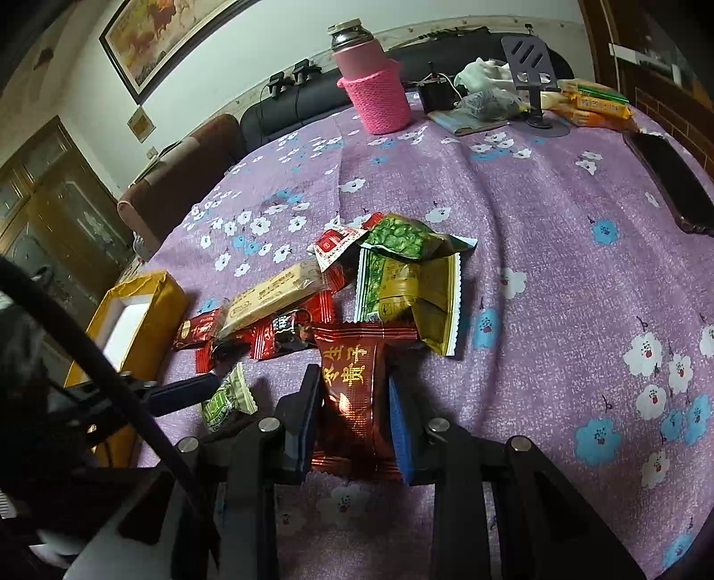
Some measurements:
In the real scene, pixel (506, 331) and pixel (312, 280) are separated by 11.7cm, point to point.
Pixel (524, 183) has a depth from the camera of 17.3cm.
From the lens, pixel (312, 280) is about 17.1cm away.
